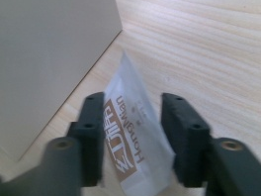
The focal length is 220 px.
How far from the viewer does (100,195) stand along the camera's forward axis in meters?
0.118

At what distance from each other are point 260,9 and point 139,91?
111 mm

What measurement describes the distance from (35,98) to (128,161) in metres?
0.067

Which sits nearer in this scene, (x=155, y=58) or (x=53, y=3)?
(x=53, y=3)

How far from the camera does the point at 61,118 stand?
145 millimetres

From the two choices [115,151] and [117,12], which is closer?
[115,151]

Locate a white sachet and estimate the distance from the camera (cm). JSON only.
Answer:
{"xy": [132, 139], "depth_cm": 10.5}

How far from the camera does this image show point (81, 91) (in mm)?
153

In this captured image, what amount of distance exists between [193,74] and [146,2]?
83 mm

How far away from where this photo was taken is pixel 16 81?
109 mm

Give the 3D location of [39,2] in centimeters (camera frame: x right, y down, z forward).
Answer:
(-4.5, -4.7, 10.3)

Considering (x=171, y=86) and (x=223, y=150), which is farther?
(x=171, y=86)

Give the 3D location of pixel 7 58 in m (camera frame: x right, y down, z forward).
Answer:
(-0.060, -0.019, 0.099)

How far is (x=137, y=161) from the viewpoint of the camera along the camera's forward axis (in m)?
0.098

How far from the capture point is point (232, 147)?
0.071 metres

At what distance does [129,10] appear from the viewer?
0.608ft

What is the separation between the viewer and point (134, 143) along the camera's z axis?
103 mm

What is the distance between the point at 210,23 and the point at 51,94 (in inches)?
4.90
